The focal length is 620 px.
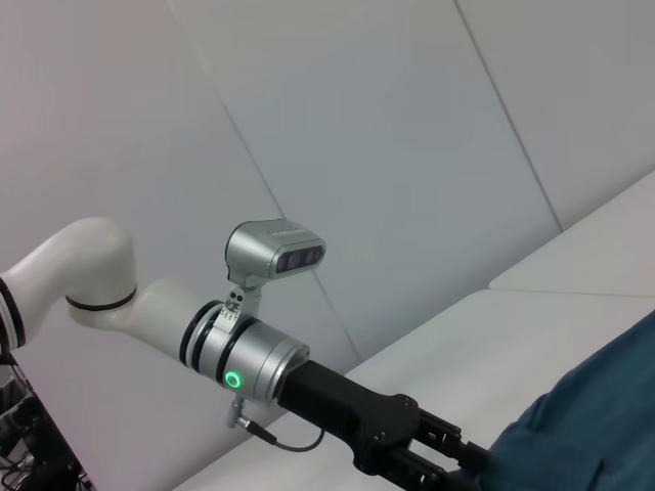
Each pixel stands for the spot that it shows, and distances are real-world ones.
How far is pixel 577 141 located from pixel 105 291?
0.80 meters

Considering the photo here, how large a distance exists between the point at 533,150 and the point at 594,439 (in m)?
0.64

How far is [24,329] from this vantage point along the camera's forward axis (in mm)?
497

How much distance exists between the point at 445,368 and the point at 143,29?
0.59 meters

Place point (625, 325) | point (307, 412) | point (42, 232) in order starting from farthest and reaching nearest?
point (42, 232)
point (625, 325)
point (307, 412)

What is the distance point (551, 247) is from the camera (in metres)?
0.95

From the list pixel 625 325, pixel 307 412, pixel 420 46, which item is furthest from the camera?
pixel 420 46

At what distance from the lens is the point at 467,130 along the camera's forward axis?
97.8 centimetres

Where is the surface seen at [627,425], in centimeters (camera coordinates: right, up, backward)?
(21.2, -12.7, -45.2)

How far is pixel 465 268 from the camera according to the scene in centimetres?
99.6

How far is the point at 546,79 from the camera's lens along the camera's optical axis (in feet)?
3.28

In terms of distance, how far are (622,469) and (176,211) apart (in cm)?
65.0

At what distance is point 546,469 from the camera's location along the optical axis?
0.43m

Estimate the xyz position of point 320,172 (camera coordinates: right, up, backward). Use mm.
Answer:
(-18, 114, -928)

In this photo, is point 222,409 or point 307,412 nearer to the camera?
point 307,412

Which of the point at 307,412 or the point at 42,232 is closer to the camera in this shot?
the point at 307,412

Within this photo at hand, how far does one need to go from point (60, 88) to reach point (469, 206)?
0.61 m

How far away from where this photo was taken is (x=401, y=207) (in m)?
0.96

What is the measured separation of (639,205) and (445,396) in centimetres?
46.7

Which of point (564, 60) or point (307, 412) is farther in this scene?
point (564, 60)

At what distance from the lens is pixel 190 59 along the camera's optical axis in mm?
861

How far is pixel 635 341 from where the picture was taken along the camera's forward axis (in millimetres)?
555

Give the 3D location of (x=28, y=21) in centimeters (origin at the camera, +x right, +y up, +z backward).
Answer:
(-39.1, 29.1, -80.2)
